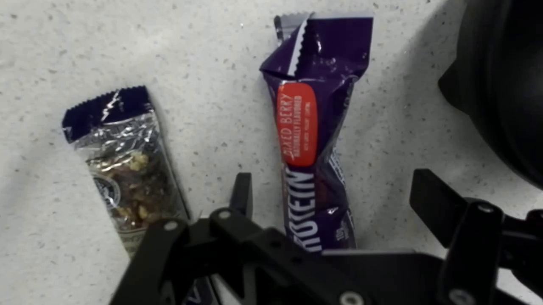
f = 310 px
i need the depth for the red label near (x=306, y=127)
Tell me briefly.

About 13.4 cm from the camera.

What does the red label near (x=306, y=127) measure lengthwise? Tell me briefly.

3.7 cm or so.

Let's figure out how wide the red label near (x=306, y=127) is. Tell me briefly.

roughly 1.8 cm

